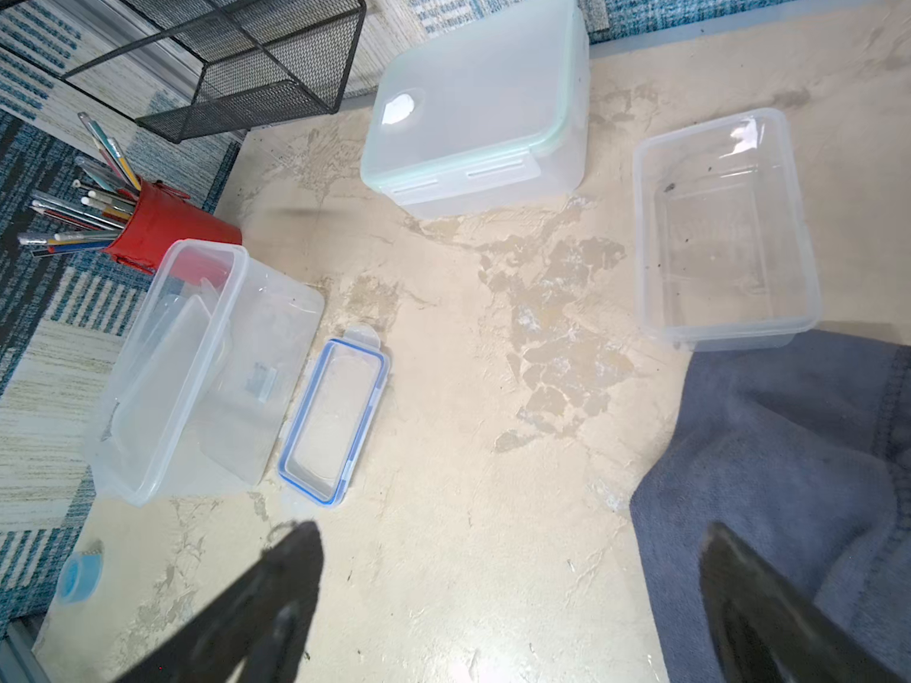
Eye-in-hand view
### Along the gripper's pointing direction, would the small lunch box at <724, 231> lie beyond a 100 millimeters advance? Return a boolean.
true

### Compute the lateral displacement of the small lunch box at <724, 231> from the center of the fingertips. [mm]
The lateral move that lines the hand up with the small lunch box at <724, 231> is 146 millimeters right.

